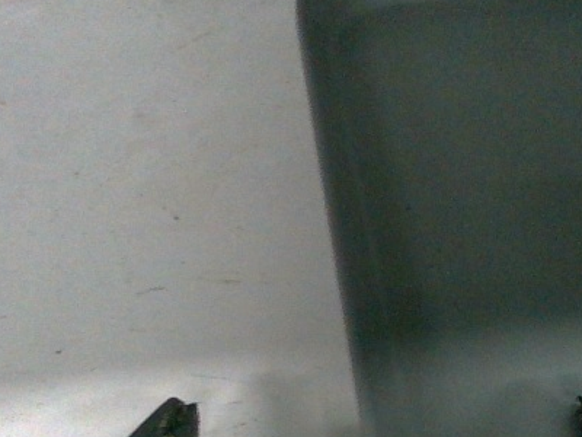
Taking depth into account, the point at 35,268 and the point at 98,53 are 8 centimetres apart.
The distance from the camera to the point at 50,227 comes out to 14 centimetres.
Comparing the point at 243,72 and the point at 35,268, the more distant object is the point at 243,72.
